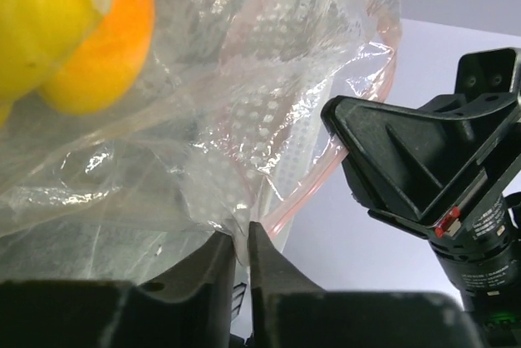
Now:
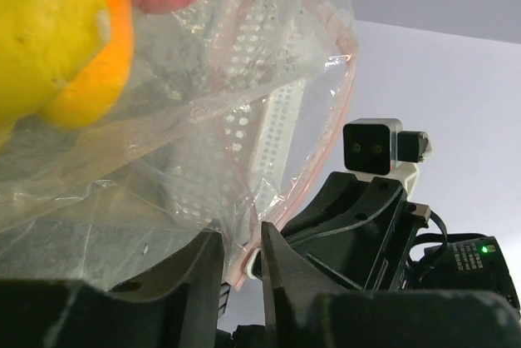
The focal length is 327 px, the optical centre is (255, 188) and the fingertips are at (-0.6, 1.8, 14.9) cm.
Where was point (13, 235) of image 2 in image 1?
[12, 236]
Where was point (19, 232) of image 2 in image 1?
[19, 233]
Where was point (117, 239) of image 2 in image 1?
[129, 240]
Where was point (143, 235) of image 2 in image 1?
[156, 236]
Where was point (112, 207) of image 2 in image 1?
[124, 206]
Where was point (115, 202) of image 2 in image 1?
[128, 201]
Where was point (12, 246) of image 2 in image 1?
[11, 247]
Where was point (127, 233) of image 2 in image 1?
[139, 234]
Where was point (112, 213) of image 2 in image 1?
[123, 214]
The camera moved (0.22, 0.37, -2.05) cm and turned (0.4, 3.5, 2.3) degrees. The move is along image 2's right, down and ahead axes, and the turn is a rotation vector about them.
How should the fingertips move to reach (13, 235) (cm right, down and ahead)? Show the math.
Match in image 1: (12, 236)
Lens distortion: small
Without the rotation = (12, 236) rotated by (-0.4, -3.5, -2.3) degrees = (-19, 251)
Disparity in x = -19 - 13 = -32 px
Pixels from centre = -19 - 255 = -274 px
Depth = (focal length · move right - pixels from centre · move ahead) / disparity = (327 · 0.22 - (-274) · (-2.05)) / (-32) = (71.94 - 561.7) / (-32) = -489.76 / (-32) = 15.3 cm
Right of the camera ≈ -11.5 cm
Down from the camera ≈ 2.2 cm
From the fingertips = (right, down, depth) - fingertips = (-11.5, 2.2, 15.3) - (-0.6, 1.8, 14.9) = (-10.9, 0.4, 0.4) cm
Between the fingers? no
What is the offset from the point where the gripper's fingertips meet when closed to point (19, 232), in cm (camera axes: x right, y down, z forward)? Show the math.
Match in image 1: (19, 233)
Lens distortion: small
Without the rotation = (19, 233) rotated by (-0.4, -3.5, -2.3) degrees = (-11, 248)
Disparity in x = -11 - 19 = -30 px
Pixels from centre = -11 - 255 = -266 px
Depth = (focal length · move right - pixels from centre · move ahead) / disparity = (327 · 0.22 - (-266) · (-2.05)) / (-30) = (71.94 - 545.3) / (-30) = -473.36 / (-30) = 15.8 cm
Right of the camera ≈ -11.6 cm
Down from the camera ≈ 2.2 cm
From the fingertips = (right, down, depth) - fingertips = (-11.6, 2.2, 15.8) - (-0.6, 1.8, 14.9) = (-11.0, 0.4, 0.9) cm
Between the fingers? no
